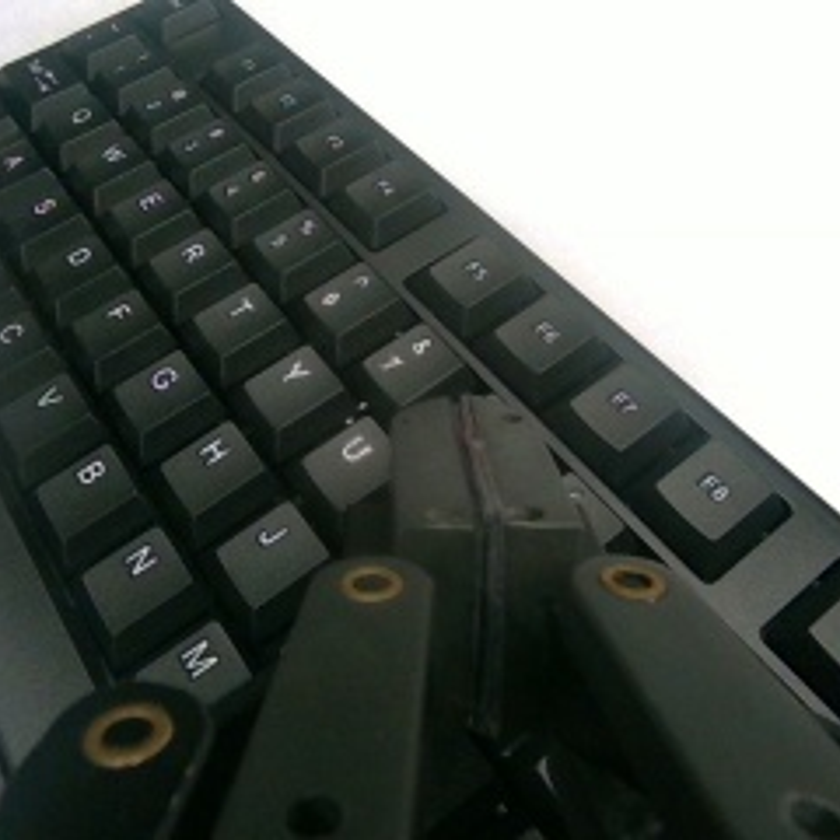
Let me know whether the key seen at (92, 505) exceeds 3 centimetres in width.

no

Looking at this photo, what's the depth of the key seen at (92, 505)? A rough figure will do.

12 centimetres

depth from camera for the black keyboard seen at (134, 309)
A rough figure will do.

14 centimetres

Please compute the straight-line distance between the black keyboard seen at (134, 309) and the key seen at (92, 505). A rough figure will do.

4 centimetres

